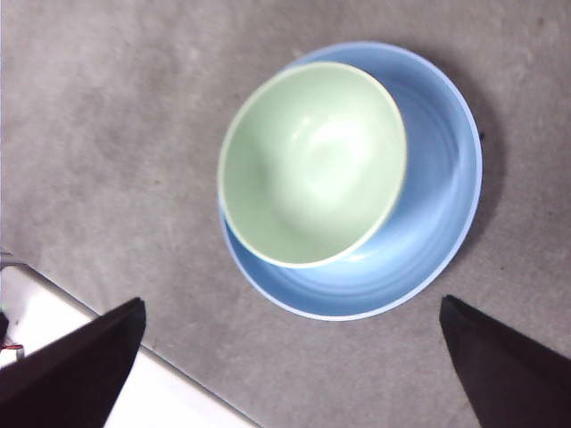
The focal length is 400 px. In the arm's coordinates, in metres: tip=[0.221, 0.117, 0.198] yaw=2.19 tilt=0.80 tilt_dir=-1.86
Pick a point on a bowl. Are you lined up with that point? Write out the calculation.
Bowl: pixel (312, 164)
Where the gripper would land, going straight down: (432, 309)
Offset right in the image ≈ -0.081 m
Offset up in the image ≈ 0.110 m
Image right, in the arm's axes = (cos(yaw), sin(yaw)) = (cos(2.19), sin(2.19)) = (-0.580, 0.814)
Image up, in the arm's axes = (-sin(yaw), cos(yaw)) = (-0.814, -0.580)
Move = offset right × image right + offset up × image up = -0.081 × (-0.580, 0.814) + 0.110 × (-0.814, -0.580) = (-0.043, -0.130) m
Goal = tip + move = (0.221, 0.117) + (-0.043, -0.130) = (0.178, -0.013) m
Length of the move = √((-0.043)² + (-0.130)²) = 0.137 m
Lined up (within 0.02 m)? 0.137 ≥ 0.02, so no
